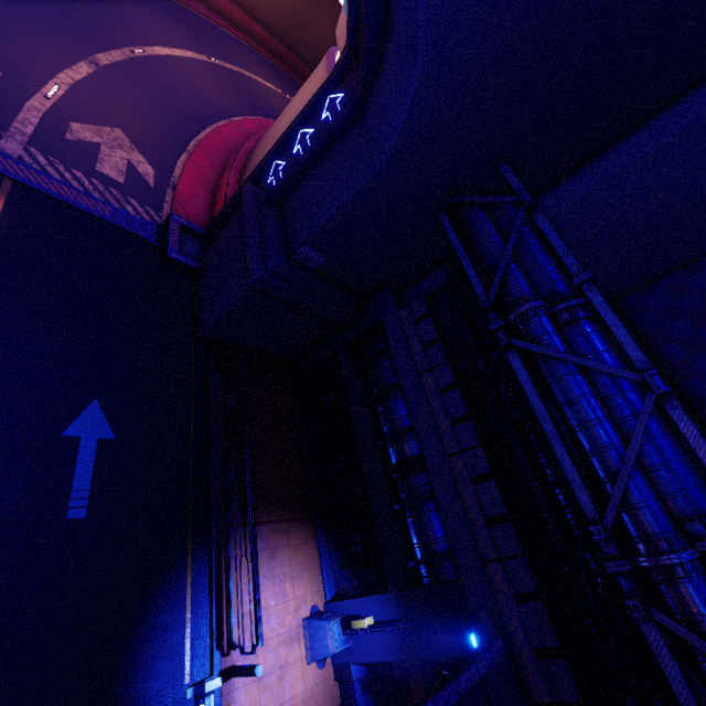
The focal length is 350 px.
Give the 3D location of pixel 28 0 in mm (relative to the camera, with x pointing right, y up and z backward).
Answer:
(-13352, 14485, -14508)

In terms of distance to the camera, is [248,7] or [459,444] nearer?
[459,444]

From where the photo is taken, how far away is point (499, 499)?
8.70 m

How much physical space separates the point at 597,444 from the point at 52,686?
1104cm

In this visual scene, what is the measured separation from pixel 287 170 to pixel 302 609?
46.0 ft

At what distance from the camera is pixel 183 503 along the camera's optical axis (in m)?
9.72

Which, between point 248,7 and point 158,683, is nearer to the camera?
point 158,683

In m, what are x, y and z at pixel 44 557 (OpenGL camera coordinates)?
(-6.34, -4.21, -7.26)

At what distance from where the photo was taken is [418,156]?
886 centimetres

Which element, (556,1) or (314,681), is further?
(314,681)

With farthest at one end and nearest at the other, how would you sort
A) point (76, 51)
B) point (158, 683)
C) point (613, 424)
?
point (76, 51) > point (158, 683) > point (613, 424)

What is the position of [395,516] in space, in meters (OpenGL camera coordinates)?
(1.31, -5.07, -10.93)

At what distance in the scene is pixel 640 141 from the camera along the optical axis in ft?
30.6

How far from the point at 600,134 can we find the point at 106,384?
15.0 m

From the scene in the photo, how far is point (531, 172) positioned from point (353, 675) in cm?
1508

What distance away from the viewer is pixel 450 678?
233 inches

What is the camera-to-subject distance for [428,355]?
11.1 m

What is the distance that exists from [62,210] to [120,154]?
4.59m

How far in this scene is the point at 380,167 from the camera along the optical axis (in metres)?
8.92

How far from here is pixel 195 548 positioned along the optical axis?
941 centimetres

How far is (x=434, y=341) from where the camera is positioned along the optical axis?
11.1 metres

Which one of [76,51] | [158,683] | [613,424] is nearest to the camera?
[613,424]

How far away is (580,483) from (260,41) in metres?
45.9
